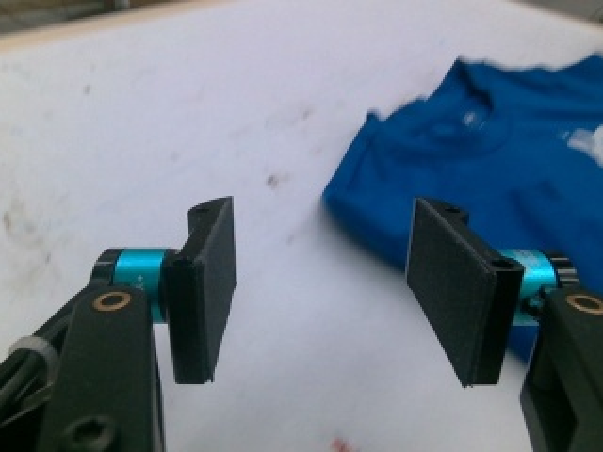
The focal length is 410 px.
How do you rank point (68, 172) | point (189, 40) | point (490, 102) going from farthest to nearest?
1. point (189, 40)
2. point (490, 102)
3. point (68, 172)

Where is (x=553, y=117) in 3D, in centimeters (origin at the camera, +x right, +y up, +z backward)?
(18.6, 8.0, -30.7)

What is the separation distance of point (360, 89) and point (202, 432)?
0.262 metres

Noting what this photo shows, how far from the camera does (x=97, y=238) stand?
0.182m

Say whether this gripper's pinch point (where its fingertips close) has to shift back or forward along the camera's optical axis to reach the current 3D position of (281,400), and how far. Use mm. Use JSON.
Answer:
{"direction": "forward", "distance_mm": 27}

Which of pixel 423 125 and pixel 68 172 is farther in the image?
pixel 423 125

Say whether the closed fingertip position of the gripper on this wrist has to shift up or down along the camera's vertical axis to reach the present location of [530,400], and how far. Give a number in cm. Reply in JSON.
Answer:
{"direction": "down", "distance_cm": 2.2}

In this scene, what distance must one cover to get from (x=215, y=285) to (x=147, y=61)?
28.7cm

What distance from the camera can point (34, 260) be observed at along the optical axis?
16.9cm

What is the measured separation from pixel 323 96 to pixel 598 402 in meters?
0.275

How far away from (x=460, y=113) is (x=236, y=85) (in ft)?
0.530

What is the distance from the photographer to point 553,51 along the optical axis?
0.419 m

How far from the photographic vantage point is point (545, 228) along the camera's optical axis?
21.2cm

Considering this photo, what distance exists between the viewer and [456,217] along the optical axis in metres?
0.095

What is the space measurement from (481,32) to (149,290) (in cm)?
47.5

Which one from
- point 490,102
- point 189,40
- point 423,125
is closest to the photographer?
point 423,125

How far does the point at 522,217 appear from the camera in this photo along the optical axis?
21.7 centimetres

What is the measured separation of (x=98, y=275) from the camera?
0.251 ft

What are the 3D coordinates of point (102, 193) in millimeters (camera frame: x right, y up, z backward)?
(-101, 17, -203)

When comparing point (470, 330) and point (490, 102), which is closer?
point (470, 330)

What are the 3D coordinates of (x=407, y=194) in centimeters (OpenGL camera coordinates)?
(5.8, 1.7, -22.6)

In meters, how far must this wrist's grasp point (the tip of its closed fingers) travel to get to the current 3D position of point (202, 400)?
0.069

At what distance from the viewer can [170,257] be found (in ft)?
0.254

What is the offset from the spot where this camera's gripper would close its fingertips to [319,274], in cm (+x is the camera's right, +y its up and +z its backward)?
(0.2, -1.4, -6.8)

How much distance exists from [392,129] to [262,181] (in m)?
0.097

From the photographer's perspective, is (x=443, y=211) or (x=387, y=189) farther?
(x=387, y=189)

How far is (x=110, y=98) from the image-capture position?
268mm
